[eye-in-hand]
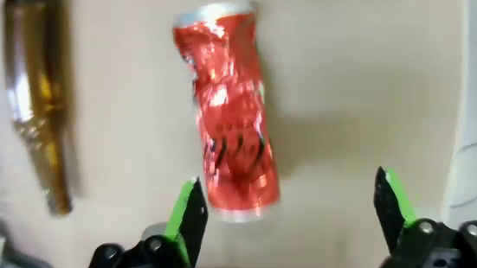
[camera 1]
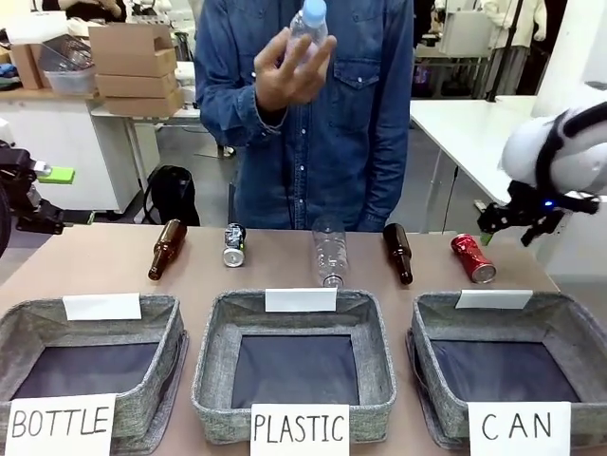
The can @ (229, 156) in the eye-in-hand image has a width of 1.6 inches.
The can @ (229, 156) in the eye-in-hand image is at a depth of 7.4 inches.
